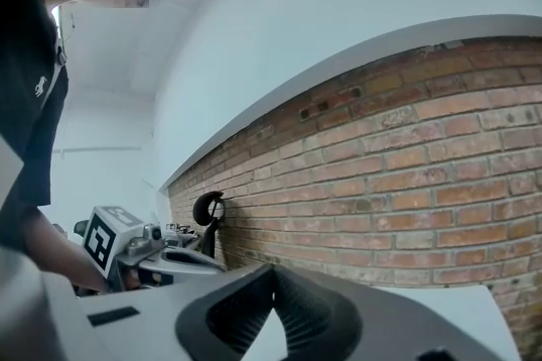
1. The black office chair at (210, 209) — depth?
Maybe 77.9 cm.
